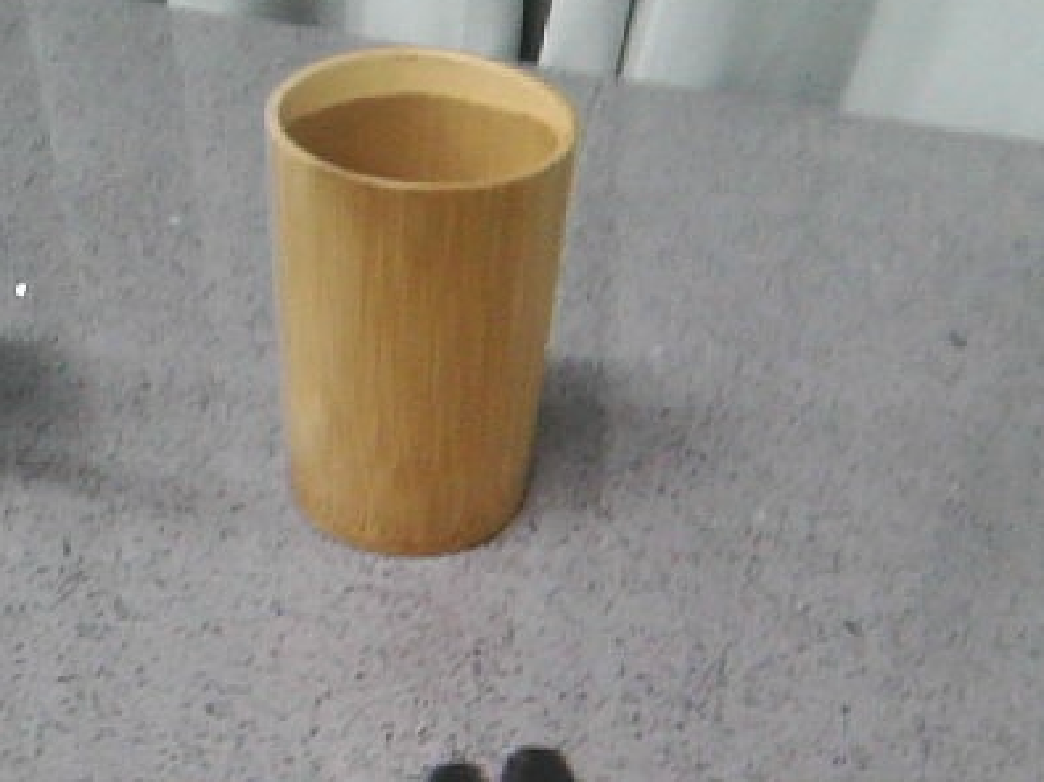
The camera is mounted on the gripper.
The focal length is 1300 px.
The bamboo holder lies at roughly 380 millimeters from the camera.
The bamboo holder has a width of 76 millimeters.
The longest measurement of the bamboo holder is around 147 millimeters.
